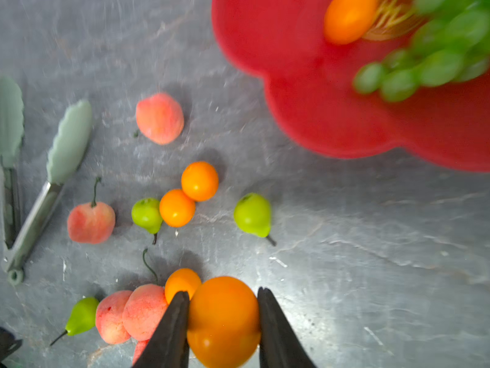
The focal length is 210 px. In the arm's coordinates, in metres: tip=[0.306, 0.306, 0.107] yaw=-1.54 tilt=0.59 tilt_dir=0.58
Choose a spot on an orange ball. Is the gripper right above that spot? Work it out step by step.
Orange ball: pixel (223, 318)
Going straight down, the gripper lands at: (220, 301)
Offset right in the image ≈ 0.006 m
Offset up in the image ≈ 0.002 m
Image right, in the arm's axes = (cos(yaw), sin(yaw)) = (cos(-1.54), sin(-1.54)) = (0.031, -1.000)
Image up, in the arm's axes = (-sin(yaw), cos(yaw)) = (1.000, 0.031)
Move = offset right × image right + offset up × image up = 0.006 × (0.031, -1.000) + 0.002 × (1.000, 0.031) = (0.002, -0.006) m
New position = tip + move = (0.306, 0.306) + (0.002, -0.006) = (0.308, 0.300) m
Distance to move = √(0.002² + (-0.006)²) = 0.006 m
Lined up (within 0.02 m)? 0.006 < 0.02, so yes
